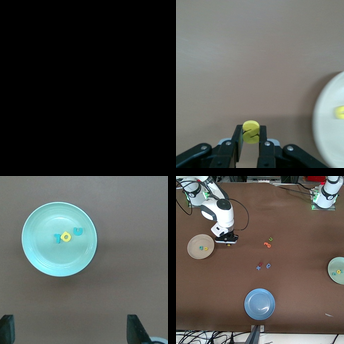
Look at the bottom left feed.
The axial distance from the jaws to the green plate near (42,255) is 0.37 m.
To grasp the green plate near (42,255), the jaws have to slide left.
